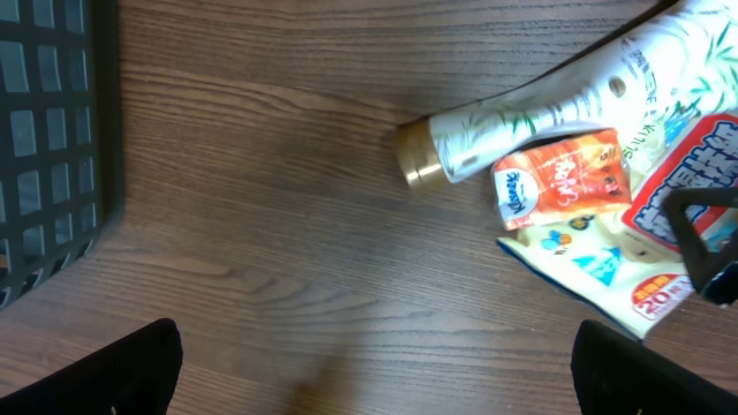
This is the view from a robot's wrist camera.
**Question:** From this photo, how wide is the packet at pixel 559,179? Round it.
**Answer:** About 5 centimeters across.

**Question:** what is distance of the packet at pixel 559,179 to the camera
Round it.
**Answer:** Looks like 23 centimeters.

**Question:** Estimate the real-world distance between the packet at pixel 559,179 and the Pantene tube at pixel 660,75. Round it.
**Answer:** 7 centimeters

